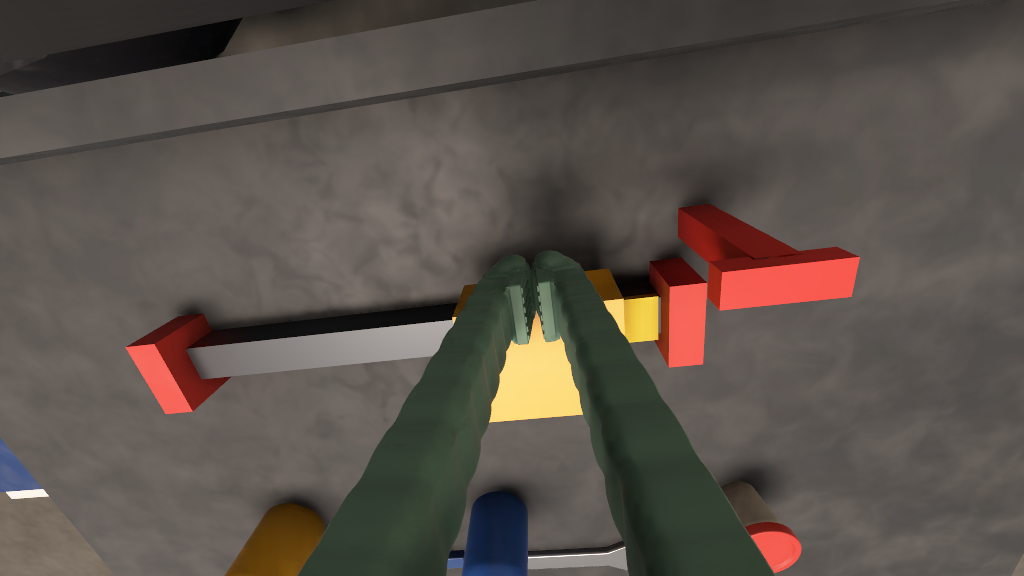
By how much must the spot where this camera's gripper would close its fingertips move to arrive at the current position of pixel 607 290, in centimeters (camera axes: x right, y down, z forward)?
(4.7, 0.0, 2.1)

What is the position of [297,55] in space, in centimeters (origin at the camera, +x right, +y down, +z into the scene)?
(-11.3, -12.2, 21.4)

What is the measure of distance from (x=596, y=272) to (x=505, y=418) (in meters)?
0.119

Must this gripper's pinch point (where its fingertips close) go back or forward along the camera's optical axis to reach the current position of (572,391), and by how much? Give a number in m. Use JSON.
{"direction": "forward", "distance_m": 0.036}

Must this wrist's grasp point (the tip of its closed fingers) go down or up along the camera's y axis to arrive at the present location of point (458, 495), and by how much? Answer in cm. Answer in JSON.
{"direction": "down", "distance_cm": 5.2}

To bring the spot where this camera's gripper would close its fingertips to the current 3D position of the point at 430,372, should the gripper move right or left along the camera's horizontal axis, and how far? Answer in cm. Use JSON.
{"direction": "left", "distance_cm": 3.9}

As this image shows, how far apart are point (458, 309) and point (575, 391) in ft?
0.310

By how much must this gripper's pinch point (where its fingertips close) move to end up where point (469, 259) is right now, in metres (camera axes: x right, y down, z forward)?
(-0.046, -0.024, 0.087)

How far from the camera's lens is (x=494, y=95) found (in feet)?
0.893

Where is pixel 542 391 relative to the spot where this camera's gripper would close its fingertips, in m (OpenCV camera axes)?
(0.008, 0.068, 0.037)

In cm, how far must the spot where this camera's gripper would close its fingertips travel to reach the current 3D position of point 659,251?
13.0

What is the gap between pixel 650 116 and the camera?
0.897 feet

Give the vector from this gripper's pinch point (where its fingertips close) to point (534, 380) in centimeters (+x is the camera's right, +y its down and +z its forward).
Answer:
(0.2, 6.0, 3.4)

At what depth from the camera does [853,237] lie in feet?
0.986

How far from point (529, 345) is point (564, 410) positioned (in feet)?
0.185

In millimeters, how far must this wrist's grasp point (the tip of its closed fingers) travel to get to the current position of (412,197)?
130

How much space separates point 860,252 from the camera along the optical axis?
1.001ft

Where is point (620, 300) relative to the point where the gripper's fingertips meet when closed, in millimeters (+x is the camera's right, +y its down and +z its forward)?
(52, 6, 8)

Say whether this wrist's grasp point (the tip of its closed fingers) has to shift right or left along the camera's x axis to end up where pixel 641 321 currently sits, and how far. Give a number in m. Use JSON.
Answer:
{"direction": "right", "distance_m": 0.082}

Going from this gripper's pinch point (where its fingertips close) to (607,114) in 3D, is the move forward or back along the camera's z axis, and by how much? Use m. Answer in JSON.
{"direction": "forward", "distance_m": 0.041}
